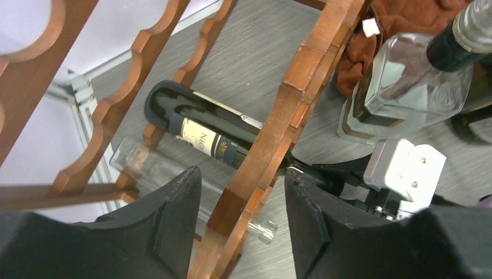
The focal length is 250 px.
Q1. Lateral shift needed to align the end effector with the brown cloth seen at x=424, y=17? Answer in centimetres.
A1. Close to 25.2 centimetres right.

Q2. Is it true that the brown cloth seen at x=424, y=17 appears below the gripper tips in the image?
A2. No.

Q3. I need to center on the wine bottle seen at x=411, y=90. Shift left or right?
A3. I'm going with right.

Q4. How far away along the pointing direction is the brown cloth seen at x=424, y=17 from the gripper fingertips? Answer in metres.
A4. Still 0.272 metres.

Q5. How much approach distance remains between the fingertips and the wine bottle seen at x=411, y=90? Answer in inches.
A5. Still 2.9 inches.

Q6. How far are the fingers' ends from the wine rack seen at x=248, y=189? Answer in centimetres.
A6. Around 1.1 centimetres, I'd say.

